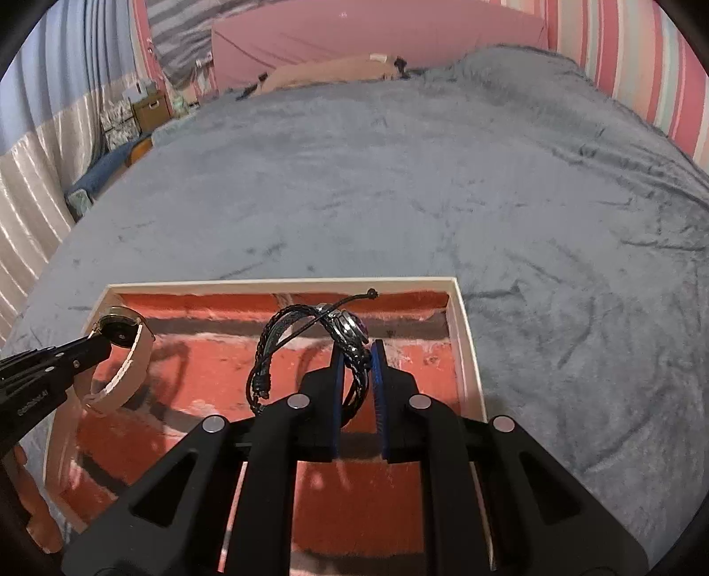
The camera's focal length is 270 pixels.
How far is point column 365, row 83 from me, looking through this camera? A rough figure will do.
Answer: approximately 87 cm
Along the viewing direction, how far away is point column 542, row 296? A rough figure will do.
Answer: approximately 20 cm
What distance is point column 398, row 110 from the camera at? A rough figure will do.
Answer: approximately 56 cm
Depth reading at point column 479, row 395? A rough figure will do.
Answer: approximately 12 cm
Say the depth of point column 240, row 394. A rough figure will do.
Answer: approximately 16 cm
